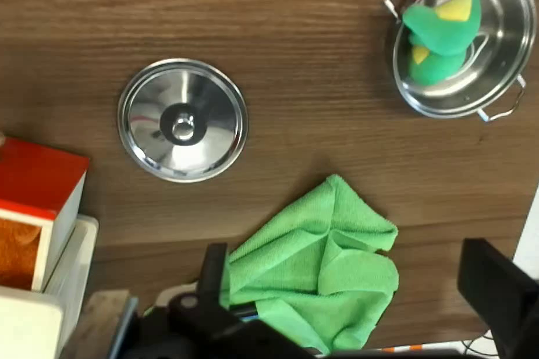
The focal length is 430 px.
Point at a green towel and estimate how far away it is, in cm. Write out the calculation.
Location: (309, 269)
Endpoints: (261, 228), (388, 303)
Size in pixels = sqrt((388 - 261)^2 + (303 - 228)^2) = 147 px
True size ≈ 14.2 cm
Distance from the camera = focal length * true size / size in pixels = 430 * 14.2 / 147 = 41.5 cm
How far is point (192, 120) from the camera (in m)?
0.318
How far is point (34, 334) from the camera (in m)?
0.275
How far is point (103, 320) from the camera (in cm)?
10.3
